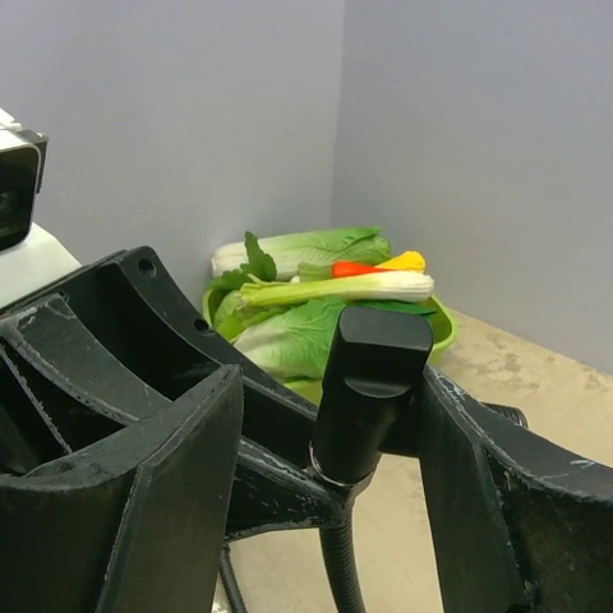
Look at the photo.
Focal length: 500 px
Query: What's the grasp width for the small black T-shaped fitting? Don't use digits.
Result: One inch.
